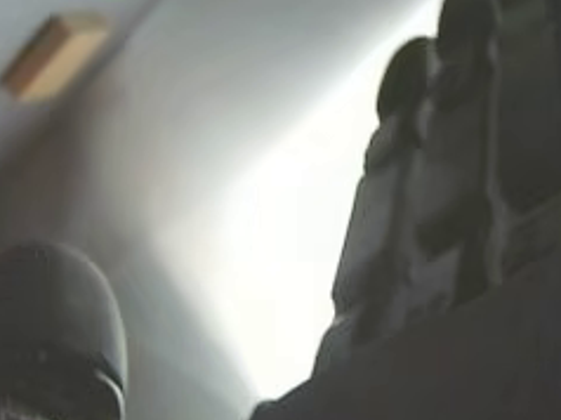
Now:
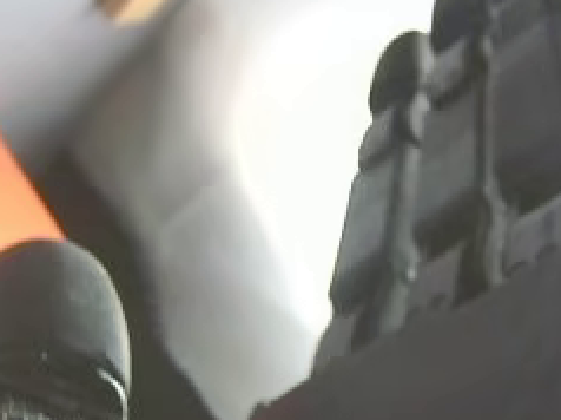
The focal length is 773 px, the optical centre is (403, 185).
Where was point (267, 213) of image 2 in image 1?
[180, 283]
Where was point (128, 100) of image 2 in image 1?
[36, 175]
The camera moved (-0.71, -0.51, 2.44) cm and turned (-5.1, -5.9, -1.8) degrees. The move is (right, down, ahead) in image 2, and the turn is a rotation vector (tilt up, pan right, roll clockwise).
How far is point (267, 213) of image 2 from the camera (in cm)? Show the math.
Same point in image 1: (180, 283)
Lens distortion: small
With the camera's turn undone = (180, 283) rotated by (5.1, 5.9, 1.8) degrees = (263, 207)
Disparity in y = 207 - 213 = -6 px, too small to triangulate
Depth: about 63.9 cm
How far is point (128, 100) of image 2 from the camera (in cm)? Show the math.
Same point in image 1: (36, 175)
Lens distortion: small
With the camera's turn undone = (36, 175) rotated by (5.1, 5.9, 1.8) degrees = (129, 98)
Disparity in y = 98 - 100 = -2 px, too small to triangulate
Depth: about 64.4 cm
